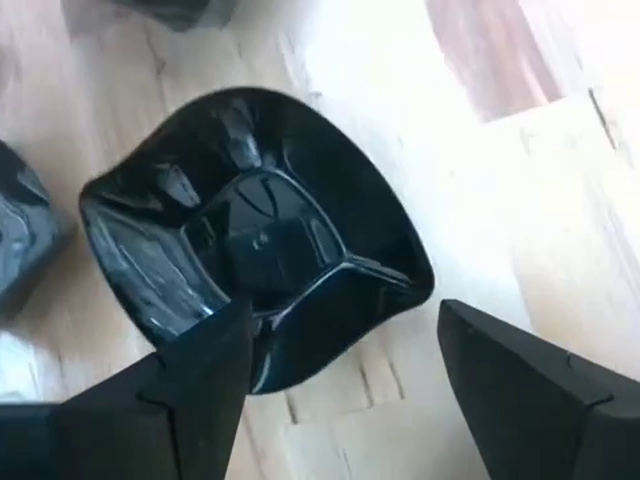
Question: How far off is the glossy black plate @ <259, 240> from whoever took this picture? Reply in plain English.
Answer: In camera coordinates, the glossy black plate @ <259, 240> has a depth of 12.5 cm.

Question: What's the distance to the surface at <83, 172> from the camera position? Reply in plain English.
Answer: The surface at <83, 172> sits 16.2 cm from the camera.

Question: Looking at this photo, what's the depth of the surface at <574, 371>? Reply in plain English.
Answer: The range from the camera to the surface at <574, 371> is 7.0 cm.

Question: What depth does the camera see the surface at <171, 44> at? Reply in plain English.
Answer: Seen from the camera, the surface at <171, 44> lies at a depth of 15.9 cm.

Question: How far does the camera sit from the surface at <584, 352>? Reply in plain English.
Answer: The surface at <584, 352> lies at roughly 13.2 cm from the camera.

Question: Tell me how far into the scene the surface at <275, 291> sits, measured from the camera. Reply in plain English.
Answer: The distance from the camera to the surface at <275, 291> comes out to 12.4 cm.

Question: Depth reading at the surface at <354, 262>? Reply in plain English.
Answer: Seen from the camera, the surface at <354, 262> lies at a depth of 12.3 cm.

